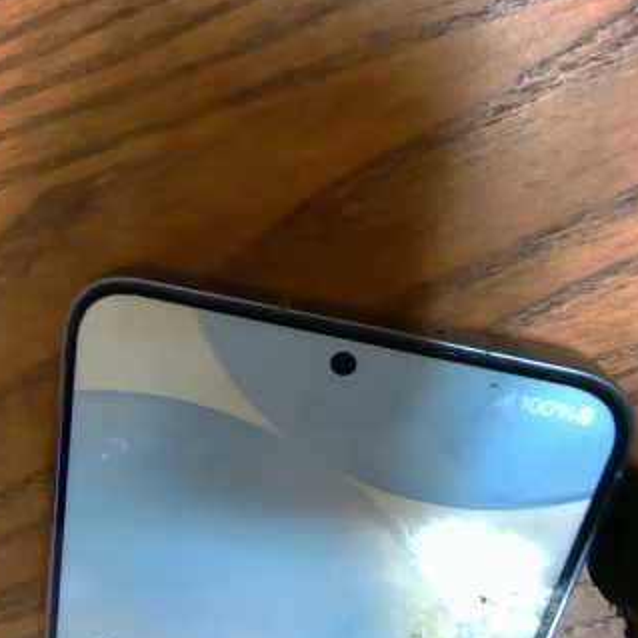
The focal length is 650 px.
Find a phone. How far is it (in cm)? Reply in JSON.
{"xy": [339, 477], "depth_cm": 9.4}
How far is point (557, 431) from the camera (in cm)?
8.8
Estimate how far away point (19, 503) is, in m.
0.108
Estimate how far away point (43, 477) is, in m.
0.106
